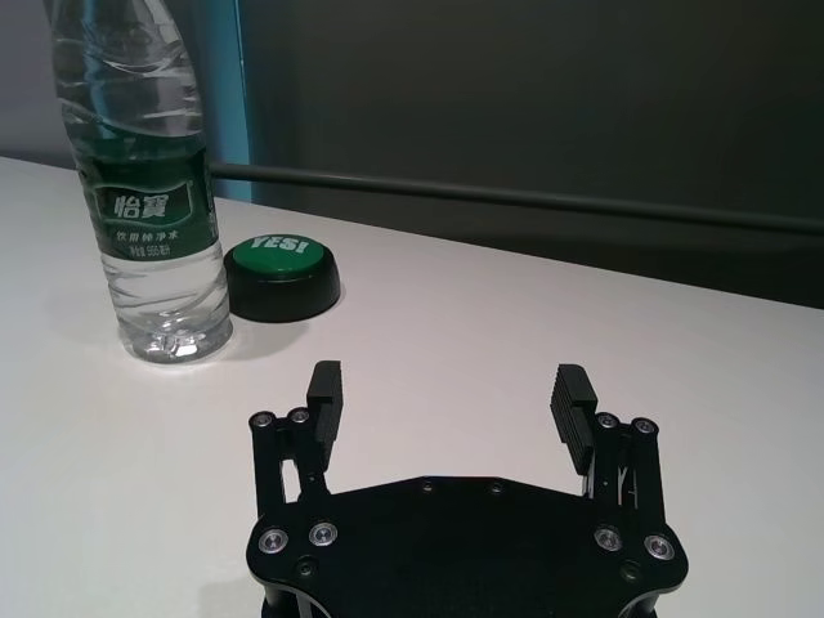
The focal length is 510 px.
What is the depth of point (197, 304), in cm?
28.8
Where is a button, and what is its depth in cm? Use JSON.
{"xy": [281, 276], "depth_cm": 33.2}
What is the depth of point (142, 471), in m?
0.23
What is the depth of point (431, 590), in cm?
9.1
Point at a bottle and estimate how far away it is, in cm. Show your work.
Location: (148, 193)
Opposite edges: (82, 189), (204, 163)
Apparent size = √((204 − 82)² + (189 − 163)²) = 125 px
Real size ≈ 5.9 cm
Distance from the camera = focal length × real size / apparent size = 510 × 5.9 / 125 = 24.1 cm
